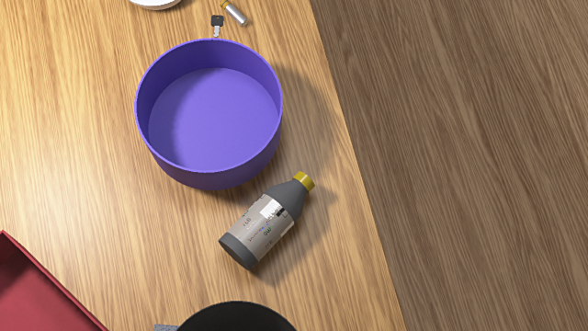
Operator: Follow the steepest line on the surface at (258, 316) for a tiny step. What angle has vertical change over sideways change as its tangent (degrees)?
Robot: 76
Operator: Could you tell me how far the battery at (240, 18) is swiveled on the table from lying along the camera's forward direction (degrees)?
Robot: 43
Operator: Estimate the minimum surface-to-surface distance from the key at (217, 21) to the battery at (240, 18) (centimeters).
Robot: 0.8
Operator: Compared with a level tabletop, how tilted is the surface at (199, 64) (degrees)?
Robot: 86
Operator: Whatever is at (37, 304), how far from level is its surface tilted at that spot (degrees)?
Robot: 0
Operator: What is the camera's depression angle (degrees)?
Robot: 69
